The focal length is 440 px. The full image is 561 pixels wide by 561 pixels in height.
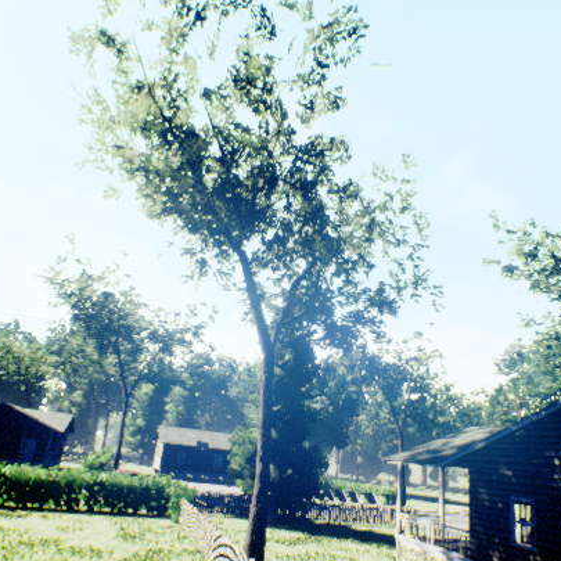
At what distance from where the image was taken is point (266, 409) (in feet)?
58.3

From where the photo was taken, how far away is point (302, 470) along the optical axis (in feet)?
91.8

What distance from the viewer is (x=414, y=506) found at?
5141 cm

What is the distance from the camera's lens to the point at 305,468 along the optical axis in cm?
2850

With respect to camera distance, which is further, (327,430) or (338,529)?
(327,430)

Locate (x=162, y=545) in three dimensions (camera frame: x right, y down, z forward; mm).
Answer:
(-5000, 11322, 18060)

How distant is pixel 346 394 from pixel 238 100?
208 feet

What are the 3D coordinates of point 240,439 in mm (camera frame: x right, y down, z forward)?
(-2823, 11446, 30719)

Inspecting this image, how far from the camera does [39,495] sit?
24.3 m

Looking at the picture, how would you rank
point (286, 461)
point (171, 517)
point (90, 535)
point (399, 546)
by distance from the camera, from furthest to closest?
point (286, 461) > point (171, 517) > point (399, 546) > point (90, 535)

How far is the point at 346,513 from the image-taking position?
1212 inches

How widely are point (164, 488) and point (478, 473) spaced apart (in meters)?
19.0

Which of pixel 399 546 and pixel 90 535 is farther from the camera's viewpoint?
pixel 399 546

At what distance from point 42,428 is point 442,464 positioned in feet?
161

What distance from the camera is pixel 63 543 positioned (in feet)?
54.7

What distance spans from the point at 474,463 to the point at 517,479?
2135mm

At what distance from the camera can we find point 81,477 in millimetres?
25332

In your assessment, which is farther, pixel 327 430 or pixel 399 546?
pixel 327 430

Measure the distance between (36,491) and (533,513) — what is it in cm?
2473

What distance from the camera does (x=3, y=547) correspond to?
49.8 ft

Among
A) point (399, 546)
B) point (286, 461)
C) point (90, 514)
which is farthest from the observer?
point (286, 461)

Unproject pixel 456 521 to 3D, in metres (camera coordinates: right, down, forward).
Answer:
(16.31, 22.39, 38.67)

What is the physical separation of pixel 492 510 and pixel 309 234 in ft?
51.1
